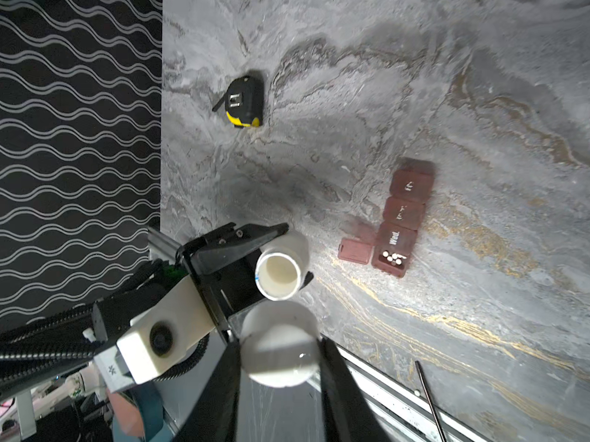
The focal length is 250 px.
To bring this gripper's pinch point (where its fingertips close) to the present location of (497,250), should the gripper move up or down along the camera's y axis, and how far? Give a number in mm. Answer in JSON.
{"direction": "up", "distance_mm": 21}

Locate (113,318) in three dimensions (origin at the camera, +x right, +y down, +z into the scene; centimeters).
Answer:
(-16.7, 8.3, 22.0)

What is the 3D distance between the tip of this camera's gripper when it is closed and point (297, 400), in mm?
415

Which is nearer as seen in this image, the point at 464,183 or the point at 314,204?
the point at 464,183

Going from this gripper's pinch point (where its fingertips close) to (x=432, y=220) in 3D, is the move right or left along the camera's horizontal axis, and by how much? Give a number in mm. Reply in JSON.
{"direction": "right", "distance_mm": 161}

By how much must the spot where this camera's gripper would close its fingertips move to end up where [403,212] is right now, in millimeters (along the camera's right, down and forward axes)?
(127, -57, 188)

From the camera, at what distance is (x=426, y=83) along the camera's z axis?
27.5 centimetres

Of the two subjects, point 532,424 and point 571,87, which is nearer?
point 571,87

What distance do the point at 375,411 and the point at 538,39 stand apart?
43.0 centimetres

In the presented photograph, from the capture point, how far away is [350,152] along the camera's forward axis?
1.095 feet

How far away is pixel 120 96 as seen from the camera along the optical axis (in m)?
0.580

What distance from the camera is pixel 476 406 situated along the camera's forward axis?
0.287m

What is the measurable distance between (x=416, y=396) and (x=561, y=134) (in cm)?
30.1

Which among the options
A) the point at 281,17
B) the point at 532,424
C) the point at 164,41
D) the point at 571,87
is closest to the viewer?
the point at 571,87

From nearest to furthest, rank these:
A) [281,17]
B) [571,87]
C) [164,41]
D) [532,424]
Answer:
[571,87], [532,424], [281,17], [164,41]

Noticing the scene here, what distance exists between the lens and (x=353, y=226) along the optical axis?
13.55 inches

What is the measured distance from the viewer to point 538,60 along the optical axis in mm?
226

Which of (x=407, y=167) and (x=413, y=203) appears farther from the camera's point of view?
(x=407, y=167)

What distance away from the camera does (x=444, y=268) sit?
11.33 inches

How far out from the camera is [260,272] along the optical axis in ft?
0.466

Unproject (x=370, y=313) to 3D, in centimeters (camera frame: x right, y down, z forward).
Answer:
(10.1, 11.7, 34.5)

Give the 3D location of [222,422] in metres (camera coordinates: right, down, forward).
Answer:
(-0.019, 0.049, 0.064)

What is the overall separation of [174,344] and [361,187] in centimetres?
26.5

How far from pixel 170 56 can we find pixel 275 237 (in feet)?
1.936

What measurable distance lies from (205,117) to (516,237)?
52.0cm

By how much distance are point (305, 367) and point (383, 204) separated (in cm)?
26.2

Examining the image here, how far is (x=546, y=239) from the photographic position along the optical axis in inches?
9.39
